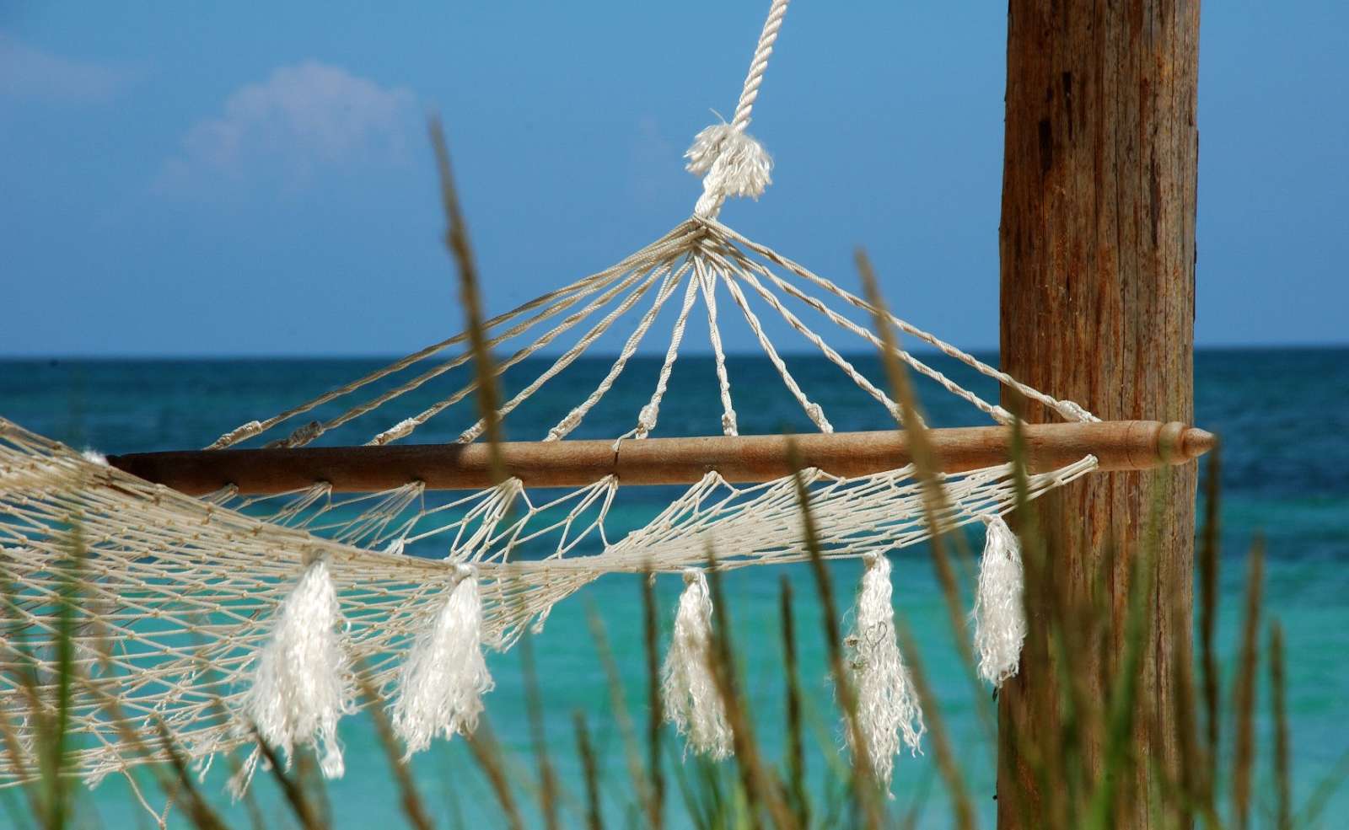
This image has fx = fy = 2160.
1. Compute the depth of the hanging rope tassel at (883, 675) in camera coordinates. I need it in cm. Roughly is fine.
Somewhere near 165cm.
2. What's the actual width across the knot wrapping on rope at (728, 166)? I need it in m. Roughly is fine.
Approximately 0.08m.
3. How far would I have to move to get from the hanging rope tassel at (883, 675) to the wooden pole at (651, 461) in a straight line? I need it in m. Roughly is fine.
Estimated: 0.27m.
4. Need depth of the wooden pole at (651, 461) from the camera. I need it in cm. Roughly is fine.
The wooden pole at (651, 461) sits about 176cm away.
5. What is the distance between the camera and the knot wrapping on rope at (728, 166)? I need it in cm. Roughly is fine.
Its depth is about 197cm.
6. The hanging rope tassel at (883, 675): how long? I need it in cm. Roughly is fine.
It comes to about 18cm.
